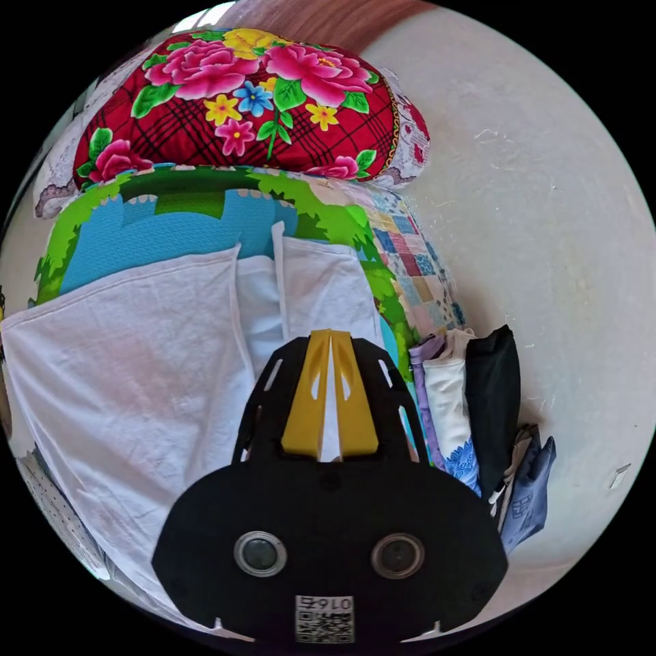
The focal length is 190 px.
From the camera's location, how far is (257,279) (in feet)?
1.078

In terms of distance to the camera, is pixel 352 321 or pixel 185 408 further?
pixel 352 321

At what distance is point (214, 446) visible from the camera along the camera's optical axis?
22.9cm

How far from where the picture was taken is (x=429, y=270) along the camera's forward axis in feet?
2.376

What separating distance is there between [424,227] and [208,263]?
35.63 inches

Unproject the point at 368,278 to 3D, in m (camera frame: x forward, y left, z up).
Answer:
(0.491, -0.103, 0.151)

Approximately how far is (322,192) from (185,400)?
0.625 meters

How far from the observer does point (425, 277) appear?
0.694m

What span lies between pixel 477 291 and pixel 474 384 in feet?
1.618

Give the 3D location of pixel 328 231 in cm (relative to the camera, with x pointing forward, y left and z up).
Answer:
(45.7, 0.4, 26.8)

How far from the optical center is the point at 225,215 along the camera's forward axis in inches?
12.48

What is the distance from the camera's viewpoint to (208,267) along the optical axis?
0.288 m

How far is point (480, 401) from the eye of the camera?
1.265 feet

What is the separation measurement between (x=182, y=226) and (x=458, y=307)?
1.008 metres

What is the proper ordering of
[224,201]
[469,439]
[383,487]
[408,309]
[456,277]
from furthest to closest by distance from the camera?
[456,277], [408,309], [469,439], [224,201], [383,487]

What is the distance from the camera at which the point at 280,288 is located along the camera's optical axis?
13.35 inches

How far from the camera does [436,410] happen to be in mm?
418

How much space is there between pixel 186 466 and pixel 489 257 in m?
1.084

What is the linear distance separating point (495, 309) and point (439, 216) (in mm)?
479

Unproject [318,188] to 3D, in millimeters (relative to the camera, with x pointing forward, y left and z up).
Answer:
(489, 37, 451)

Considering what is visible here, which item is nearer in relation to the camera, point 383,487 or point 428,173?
point 383,487

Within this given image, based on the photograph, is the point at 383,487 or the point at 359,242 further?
the point at 359,242

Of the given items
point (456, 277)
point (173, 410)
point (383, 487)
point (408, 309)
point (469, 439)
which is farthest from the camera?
point (456, 277)
